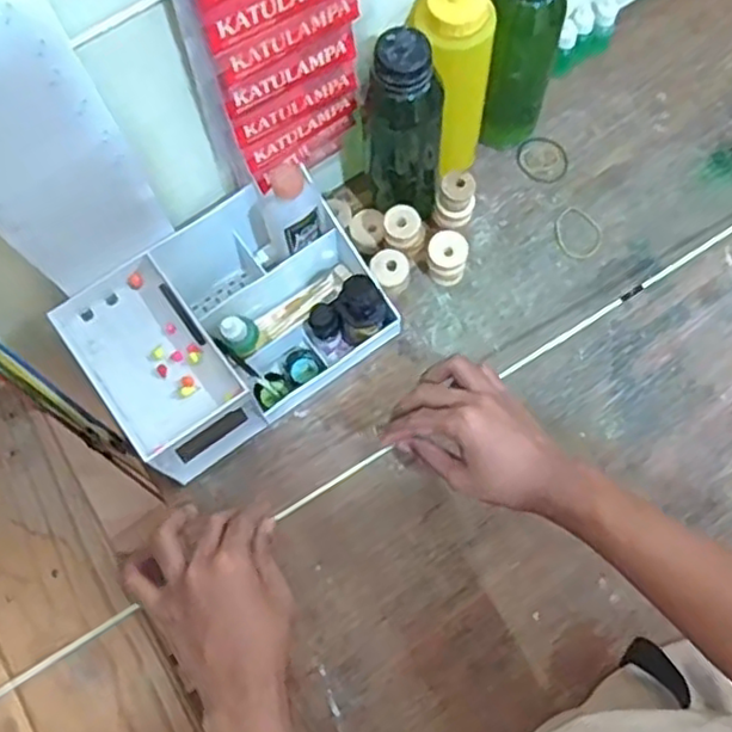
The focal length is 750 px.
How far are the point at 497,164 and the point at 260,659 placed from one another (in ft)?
1.60

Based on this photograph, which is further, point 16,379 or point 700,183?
point 700,183

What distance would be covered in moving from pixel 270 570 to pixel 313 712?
0.466 ft

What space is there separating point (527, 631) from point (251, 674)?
0.24m

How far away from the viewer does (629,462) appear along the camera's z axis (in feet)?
2.04

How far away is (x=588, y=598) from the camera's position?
58.4 centimetres

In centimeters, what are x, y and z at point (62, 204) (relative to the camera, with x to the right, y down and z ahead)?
(-18.6, -9.8, 47.2)

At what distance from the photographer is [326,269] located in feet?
2.22

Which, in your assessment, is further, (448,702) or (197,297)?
(197,297)

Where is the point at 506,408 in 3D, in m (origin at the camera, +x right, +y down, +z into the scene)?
(0.102, 0.032, 0.541)

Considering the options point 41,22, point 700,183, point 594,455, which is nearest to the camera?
point 41,22

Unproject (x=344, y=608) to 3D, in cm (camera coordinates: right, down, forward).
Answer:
(-1.7, 19.3, 58.7)

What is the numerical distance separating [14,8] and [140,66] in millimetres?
132

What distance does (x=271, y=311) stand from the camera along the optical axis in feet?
2.19

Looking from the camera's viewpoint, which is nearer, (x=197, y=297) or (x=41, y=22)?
(x=41, y=22)

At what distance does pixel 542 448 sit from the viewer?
19.73 inches

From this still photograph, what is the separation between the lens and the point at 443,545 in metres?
0.60

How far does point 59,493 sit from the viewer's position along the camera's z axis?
54.5 centimetres

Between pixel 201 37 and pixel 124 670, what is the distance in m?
0.41

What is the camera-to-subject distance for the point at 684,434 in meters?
0.63

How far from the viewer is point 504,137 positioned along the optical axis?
2.299ft

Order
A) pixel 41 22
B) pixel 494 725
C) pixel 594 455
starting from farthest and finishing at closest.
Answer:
pixel 594 455
pixel 494 725
pixel 41 22

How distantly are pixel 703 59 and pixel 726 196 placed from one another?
152 millimetres
